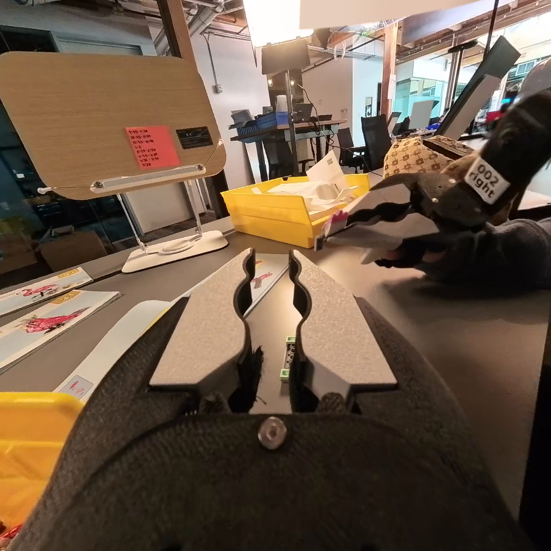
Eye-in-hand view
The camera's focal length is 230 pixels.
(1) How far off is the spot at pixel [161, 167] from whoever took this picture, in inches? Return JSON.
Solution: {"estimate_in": 18.8}
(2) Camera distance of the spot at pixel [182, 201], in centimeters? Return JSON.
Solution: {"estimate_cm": 414.7}
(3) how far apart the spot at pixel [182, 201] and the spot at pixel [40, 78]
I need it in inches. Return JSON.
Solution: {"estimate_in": 161.2}
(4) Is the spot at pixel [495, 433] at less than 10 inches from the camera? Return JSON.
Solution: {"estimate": true}
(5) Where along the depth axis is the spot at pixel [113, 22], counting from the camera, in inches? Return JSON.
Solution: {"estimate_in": 114.4}
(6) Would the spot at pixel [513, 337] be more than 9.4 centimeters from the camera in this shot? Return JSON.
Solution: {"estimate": true}
